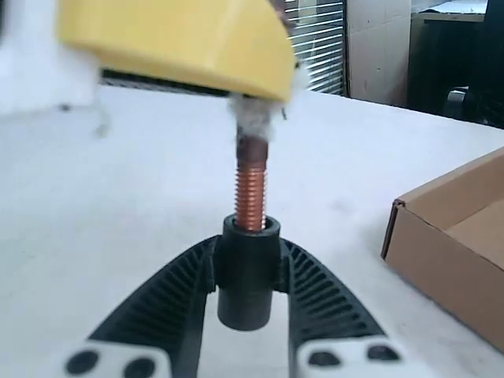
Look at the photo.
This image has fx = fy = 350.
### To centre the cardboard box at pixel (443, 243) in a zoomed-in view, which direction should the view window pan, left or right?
Right.

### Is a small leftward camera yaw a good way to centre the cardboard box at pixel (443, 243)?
No.

